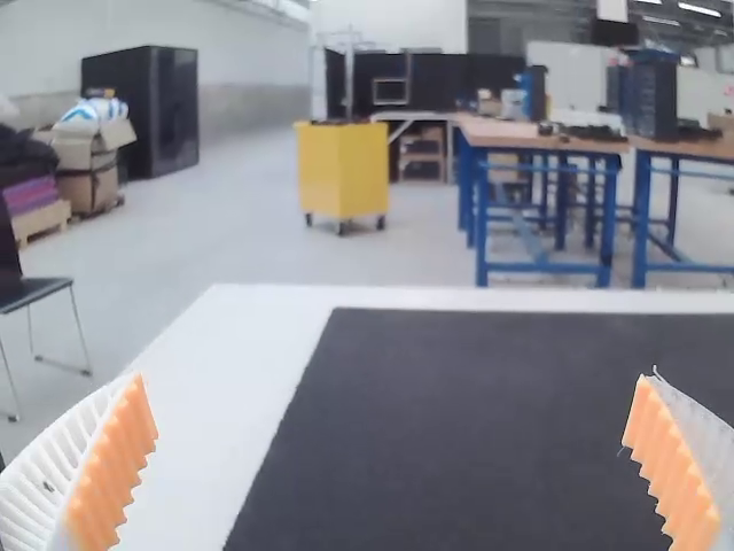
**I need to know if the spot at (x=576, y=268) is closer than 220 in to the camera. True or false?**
true

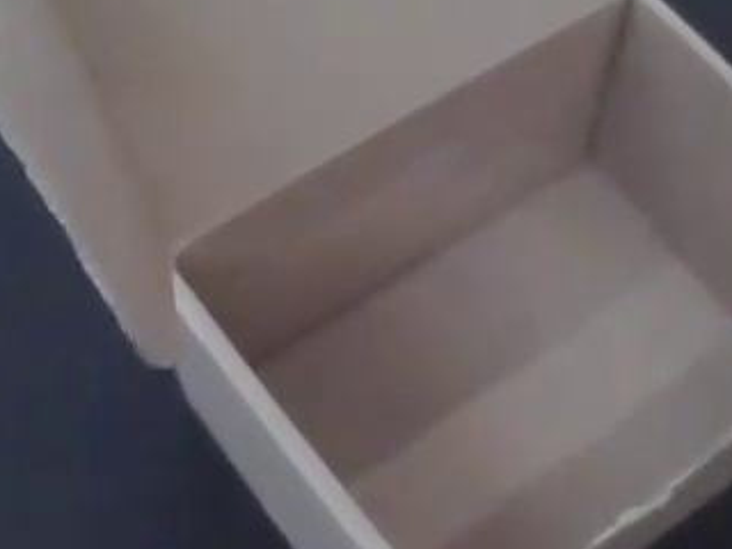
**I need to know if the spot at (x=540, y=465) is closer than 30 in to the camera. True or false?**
true

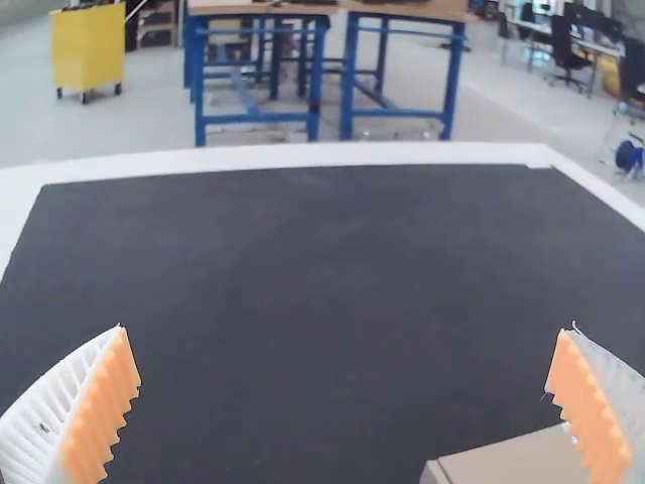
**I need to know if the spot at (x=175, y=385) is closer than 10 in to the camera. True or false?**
false

